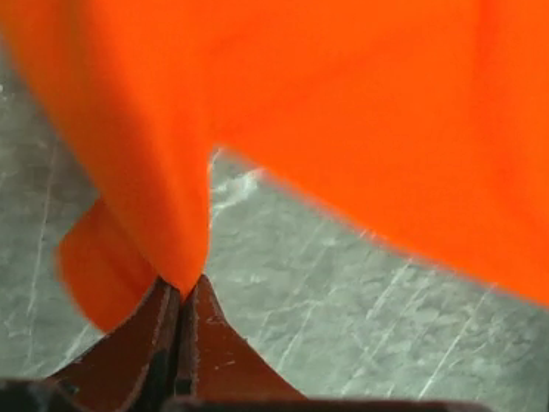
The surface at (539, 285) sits 19.1 inches from the camera.
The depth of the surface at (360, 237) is 15.4 inches.
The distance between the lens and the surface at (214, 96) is 11.7 inches.
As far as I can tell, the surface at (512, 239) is 17.6 inches from the camera.
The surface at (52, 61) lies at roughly 9.4 inches from the camera.
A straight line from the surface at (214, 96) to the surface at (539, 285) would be 13.0 inches long.
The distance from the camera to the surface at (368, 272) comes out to 15.9 inches.
